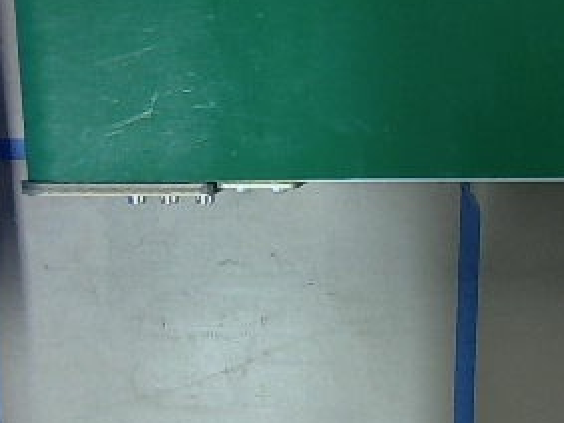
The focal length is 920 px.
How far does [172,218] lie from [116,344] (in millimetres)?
70

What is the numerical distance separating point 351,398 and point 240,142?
153mm

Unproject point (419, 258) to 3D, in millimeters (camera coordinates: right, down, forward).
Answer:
(66, 23, 443)

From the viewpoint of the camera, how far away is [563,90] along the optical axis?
358mm

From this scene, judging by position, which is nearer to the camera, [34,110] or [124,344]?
[34,110]

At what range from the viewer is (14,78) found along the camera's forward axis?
45.9 cm

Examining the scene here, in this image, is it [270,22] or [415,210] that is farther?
[415,210]

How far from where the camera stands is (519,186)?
43.2 centimetres

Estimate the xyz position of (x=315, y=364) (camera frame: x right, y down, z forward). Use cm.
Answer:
(1.7, 7.6, 45.7)

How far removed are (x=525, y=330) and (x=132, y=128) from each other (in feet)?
0.680

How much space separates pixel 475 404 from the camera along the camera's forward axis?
0.448 meters

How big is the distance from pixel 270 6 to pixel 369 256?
13.5cm

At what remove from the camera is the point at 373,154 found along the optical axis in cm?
37.1

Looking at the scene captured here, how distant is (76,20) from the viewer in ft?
1.254

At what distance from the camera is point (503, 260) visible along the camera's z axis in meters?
0.437

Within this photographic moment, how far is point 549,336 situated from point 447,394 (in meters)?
0.058

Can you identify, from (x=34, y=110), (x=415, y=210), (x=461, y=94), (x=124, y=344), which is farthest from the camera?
(x=124, y=344)

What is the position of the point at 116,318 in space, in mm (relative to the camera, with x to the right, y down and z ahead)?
(-81, 53, 469)

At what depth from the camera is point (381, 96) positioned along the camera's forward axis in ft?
1.209

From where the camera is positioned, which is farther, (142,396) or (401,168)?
(142,396)

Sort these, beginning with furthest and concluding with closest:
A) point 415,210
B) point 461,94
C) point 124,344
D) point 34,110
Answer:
point 124,344
point 415,210
point 34,110
point 461,94

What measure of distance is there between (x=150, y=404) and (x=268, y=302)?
0.262ft

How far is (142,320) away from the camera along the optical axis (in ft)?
1.532
